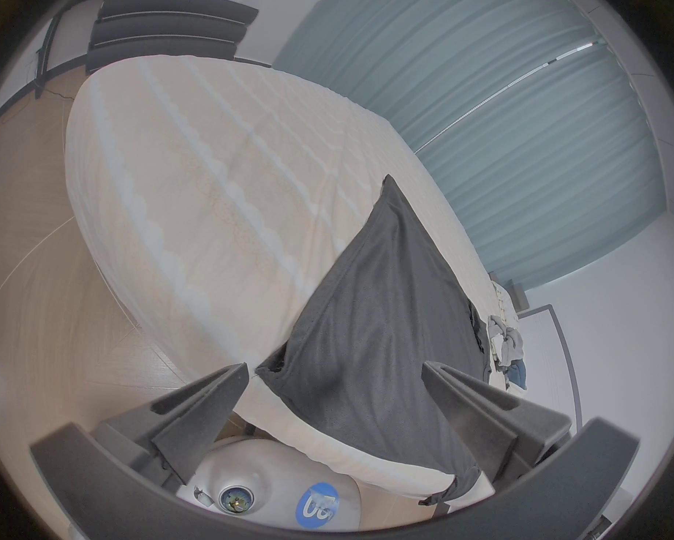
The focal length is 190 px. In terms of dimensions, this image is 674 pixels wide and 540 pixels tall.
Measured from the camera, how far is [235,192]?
0.479ft

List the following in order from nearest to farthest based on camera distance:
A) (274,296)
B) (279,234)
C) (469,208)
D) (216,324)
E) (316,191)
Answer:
1. (216,324)
2. (274,296)
3. (279,234)
4. (316,191)
5. (469,208)

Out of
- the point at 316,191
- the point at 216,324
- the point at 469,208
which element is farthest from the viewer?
the point at 469,208

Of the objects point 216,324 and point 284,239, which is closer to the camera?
point 216,324

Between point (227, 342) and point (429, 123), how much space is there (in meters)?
1.73

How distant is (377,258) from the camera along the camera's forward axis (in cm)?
23.5

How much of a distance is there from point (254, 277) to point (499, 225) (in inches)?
74.92

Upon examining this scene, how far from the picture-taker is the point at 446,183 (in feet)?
4.39

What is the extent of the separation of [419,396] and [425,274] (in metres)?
0.20

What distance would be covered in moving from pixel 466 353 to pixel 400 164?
24.58 inches

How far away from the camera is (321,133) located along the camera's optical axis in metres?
0.30

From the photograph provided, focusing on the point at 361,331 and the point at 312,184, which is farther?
the point at 312,184

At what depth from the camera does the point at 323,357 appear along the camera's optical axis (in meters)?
0.14

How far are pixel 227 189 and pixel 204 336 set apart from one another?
11.9cm

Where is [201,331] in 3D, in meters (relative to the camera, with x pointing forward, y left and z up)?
(0.104, 0.089, -0.040)

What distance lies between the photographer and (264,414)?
116mm

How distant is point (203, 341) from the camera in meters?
0.10

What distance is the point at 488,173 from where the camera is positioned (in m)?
1.14

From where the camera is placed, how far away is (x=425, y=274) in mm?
327

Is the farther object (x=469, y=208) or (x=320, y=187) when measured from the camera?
(x=469, y=208)

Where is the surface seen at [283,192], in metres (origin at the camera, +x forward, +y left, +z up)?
(0.183, 0.055, 0.080)

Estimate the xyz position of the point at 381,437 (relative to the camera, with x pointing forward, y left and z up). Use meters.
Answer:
(0.145, -0.045, -0.163)

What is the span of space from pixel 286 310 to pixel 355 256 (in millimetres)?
101
